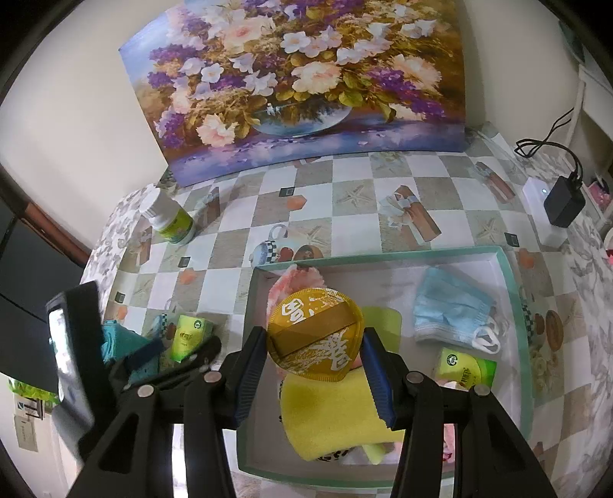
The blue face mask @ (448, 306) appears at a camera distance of 203 mm.
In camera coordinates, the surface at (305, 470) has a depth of 178 mm.
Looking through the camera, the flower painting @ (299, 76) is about 278 mm away.
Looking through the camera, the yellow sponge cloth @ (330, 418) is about 144 mm away.
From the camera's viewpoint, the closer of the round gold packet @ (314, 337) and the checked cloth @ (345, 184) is the round gold packet.
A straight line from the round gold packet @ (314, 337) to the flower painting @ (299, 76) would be 376 mm long.
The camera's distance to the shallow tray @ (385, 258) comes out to 245 mm.
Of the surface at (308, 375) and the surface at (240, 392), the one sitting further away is the surface at (308, 375).
